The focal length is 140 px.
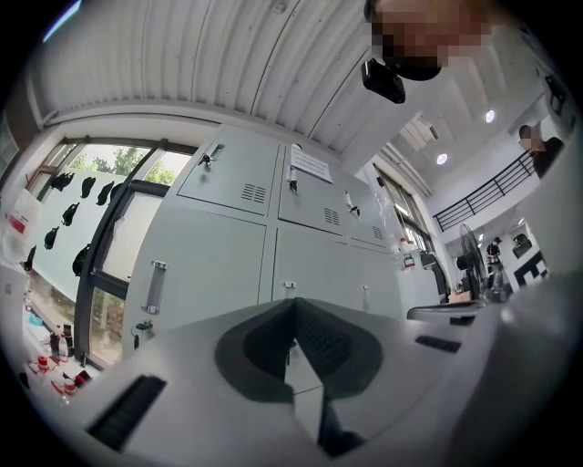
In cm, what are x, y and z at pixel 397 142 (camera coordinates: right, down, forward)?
(309.7, -268.1, 300.6)

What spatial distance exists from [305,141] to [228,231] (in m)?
1.500

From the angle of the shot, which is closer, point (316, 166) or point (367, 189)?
point (316, 166)

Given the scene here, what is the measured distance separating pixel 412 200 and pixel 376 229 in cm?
545.0

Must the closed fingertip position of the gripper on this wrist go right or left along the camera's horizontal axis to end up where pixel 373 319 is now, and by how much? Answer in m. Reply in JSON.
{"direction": "right", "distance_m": 0.041}

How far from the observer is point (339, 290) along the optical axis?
373 millimetres

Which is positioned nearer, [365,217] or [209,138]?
[209,138]

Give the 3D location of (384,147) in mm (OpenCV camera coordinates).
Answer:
(2689, -2517, 3158)

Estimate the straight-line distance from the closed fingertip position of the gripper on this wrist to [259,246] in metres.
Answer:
0.238

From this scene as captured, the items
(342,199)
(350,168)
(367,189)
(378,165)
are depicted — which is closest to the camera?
(342,199)

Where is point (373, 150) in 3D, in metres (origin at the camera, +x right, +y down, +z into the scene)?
(0.918, -0.934, 1.277)

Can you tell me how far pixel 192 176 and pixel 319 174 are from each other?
482mm

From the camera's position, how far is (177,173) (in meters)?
1.005

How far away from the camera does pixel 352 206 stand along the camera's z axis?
0.581 metres

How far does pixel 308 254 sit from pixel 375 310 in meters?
0.324

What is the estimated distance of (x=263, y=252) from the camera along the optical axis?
12.95 inches

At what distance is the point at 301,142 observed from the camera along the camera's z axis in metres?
1.332

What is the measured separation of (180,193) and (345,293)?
54.0cm

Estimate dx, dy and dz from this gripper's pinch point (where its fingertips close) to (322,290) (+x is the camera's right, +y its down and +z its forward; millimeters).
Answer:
(74, 102, 241)

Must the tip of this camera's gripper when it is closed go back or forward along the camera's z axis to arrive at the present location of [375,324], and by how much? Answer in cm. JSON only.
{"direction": "back", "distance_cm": 4.8}

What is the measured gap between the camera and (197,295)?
0.745 ft

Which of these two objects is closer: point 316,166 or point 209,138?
point 209,138

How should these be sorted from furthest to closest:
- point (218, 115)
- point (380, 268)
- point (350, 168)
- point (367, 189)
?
point (350, 168), point (218, 115), point (367, 189), point (380, 268)

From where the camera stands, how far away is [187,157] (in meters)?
1.113

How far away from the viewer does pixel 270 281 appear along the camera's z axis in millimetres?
305

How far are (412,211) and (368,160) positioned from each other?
357.3 cm

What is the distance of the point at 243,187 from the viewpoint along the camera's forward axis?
38.3 centimetres
